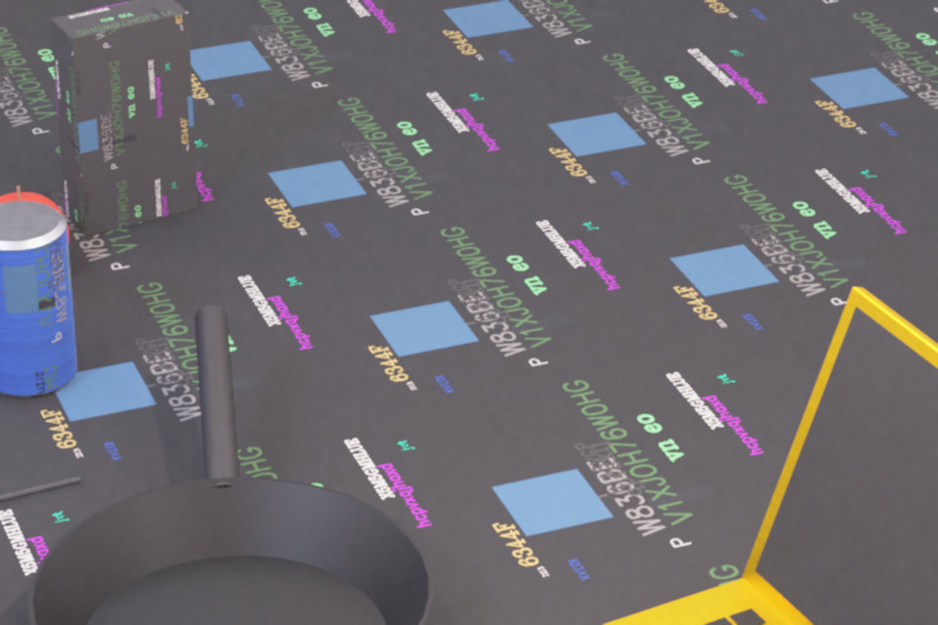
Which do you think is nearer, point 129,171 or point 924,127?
point 129,171

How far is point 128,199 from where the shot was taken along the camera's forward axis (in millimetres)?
2225

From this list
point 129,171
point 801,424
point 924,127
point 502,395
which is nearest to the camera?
point 801,424

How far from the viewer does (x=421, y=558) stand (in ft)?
5.862

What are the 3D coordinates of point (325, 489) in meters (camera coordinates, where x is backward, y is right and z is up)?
(-1.849, -0.089, -0.111)

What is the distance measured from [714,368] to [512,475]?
19.6cm

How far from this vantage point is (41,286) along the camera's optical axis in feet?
6.504

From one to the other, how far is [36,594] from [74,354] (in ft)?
1.030

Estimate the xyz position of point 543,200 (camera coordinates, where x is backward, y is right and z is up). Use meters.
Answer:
(-2.275, 0.057, 0.086)

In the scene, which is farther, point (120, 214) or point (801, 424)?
point (120, 214)

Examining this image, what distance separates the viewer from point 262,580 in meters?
1.836

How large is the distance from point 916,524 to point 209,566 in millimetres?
444

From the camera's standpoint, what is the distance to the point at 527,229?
2236 millimetres

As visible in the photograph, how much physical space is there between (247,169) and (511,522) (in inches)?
20.71

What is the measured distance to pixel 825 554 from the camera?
1.765 meters

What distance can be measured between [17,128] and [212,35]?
0.745 feet

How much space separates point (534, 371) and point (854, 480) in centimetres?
36.4

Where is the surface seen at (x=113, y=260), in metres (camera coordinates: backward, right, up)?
(-2.192, -0.262, 0.039)

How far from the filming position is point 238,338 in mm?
2095

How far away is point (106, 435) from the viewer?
1986mm

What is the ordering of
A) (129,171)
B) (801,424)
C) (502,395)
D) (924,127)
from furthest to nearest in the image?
(924,127), (129,171), (502,395), (801,424)

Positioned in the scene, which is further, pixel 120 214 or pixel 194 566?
pixel 120 214

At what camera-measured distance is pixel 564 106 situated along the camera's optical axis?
2.414 meters
